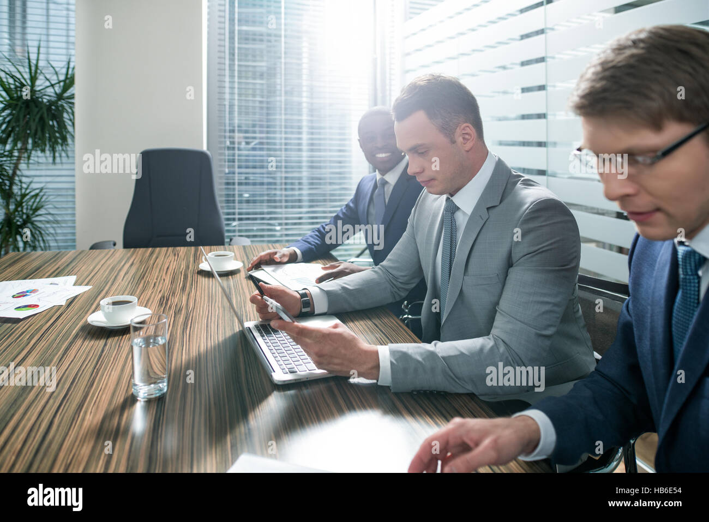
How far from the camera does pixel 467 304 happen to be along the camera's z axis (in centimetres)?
138

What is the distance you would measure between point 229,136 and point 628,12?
2.91m

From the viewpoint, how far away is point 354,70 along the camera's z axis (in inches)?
168

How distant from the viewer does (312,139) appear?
4211mm

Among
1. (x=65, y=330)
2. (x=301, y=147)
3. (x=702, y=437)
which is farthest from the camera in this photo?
(x=301, y=147)

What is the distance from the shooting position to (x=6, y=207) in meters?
3.63

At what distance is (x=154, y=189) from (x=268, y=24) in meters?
1.82

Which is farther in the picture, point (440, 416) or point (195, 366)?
point (195, 366)

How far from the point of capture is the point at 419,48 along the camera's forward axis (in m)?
4.18

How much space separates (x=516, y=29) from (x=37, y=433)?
2.99m

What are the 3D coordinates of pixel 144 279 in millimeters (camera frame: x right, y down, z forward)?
(-810, 69, 1921)

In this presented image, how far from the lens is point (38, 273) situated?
195 cm

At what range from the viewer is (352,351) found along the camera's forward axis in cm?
100

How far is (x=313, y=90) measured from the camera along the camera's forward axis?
416cm

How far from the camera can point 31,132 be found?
3564 millimetres

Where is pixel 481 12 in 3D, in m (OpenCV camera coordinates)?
(0.83, -1.63, 3.27)

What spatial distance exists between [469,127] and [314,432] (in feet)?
3.45

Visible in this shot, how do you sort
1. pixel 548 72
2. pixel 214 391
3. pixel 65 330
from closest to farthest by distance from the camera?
1. pixel 214 391
2. pixel 65 330
3. pixel 548 72

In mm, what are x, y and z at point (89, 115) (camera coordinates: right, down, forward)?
(-1927, -1060, 3627)

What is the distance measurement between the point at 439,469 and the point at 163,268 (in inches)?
66.8

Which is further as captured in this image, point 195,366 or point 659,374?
point 195,366

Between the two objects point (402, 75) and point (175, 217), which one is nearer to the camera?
point (175, 217)
